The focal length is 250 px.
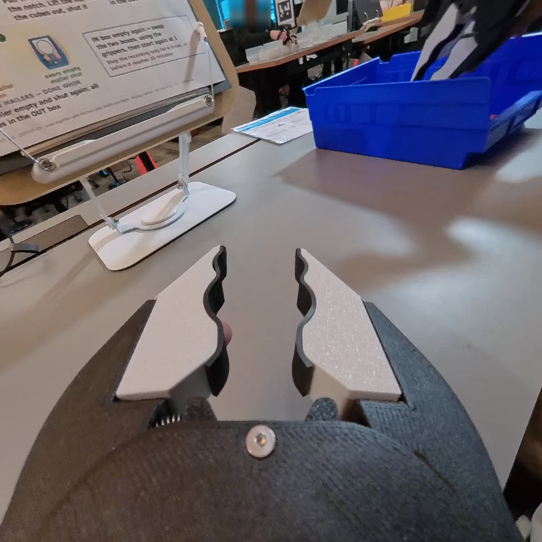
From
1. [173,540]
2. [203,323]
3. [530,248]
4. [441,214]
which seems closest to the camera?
[173,540]

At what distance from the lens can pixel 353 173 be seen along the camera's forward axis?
39.2 cm

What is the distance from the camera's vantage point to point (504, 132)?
1.052ft

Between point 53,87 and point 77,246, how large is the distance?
0.253m

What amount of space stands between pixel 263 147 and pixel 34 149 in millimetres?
447

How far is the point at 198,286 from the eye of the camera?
0.099m

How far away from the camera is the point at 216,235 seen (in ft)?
1.123

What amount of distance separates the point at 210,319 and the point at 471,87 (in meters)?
0.369

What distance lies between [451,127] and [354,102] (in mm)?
143

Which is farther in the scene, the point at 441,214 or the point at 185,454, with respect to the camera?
the point at 441,214

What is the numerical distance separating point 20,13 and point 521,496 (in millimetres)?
597

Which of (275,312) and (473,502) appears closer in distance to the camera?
(473,502)

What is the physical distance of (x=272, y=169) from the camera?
0.473 m

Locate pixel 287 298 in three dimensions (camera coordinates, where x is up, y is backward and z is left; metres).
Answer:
(-0.026, -0.235, -0.015)

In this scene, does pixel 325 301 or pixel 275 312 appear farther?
pixel 275 312

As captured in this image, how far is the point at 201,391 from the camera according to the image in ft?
0.221

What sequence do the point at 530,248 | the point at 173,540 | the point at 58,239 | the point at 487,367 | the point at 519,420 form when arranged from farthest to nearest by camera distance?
the point at 58,239, the point at 530,248, the point at 487,367, the point at 519,420, the point at 173,540

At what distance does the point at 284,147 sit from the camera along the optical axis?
55.2 centimetres

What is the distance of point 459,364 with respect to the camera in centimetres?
16.5

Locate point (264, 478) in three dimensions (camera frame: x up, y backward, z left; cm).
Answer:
(-3.8, -4.5, 0.1)

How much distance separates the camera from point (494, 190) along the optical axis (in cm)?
29.0

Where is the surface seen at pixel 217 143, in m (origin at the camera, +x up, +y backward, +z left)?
(0.352, -0.687, 0.152)

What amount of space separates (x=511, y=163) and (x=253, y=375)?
1.333 feet
